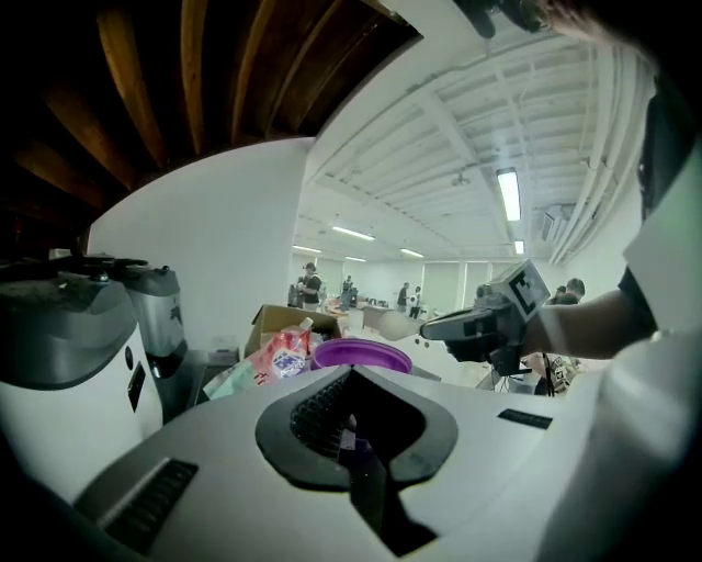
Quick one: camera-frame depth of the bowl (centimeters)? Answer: 33.8 cm
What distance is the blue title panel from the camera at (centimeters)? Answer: There isn't a blue title panel in this view.
